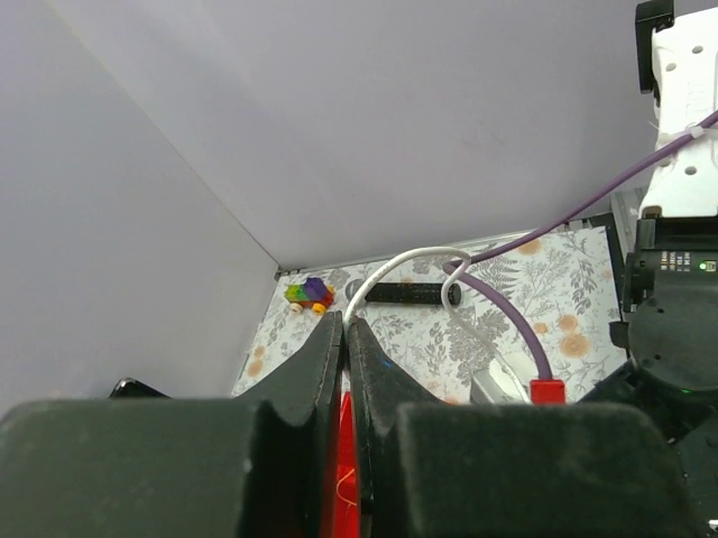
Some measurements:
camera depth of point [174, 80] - 75.8 cm
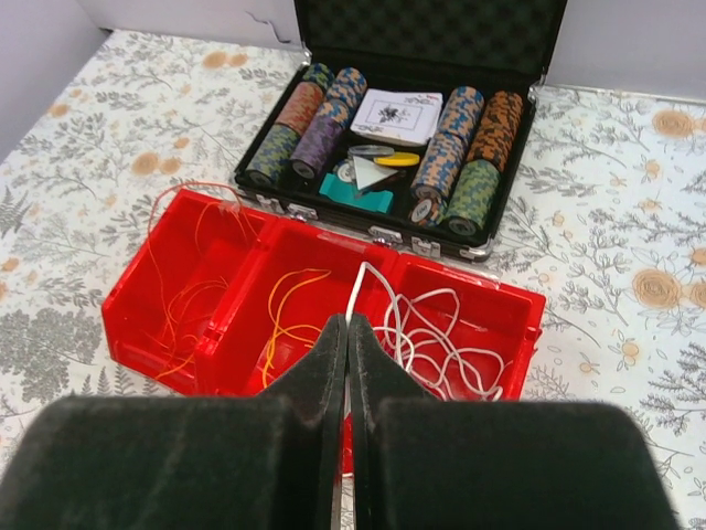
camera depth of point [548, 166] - 46.9 cm
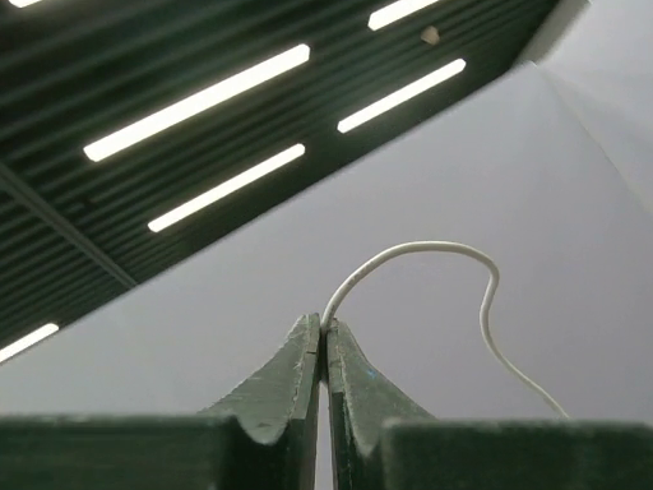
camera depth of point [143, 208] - 285.2 cm
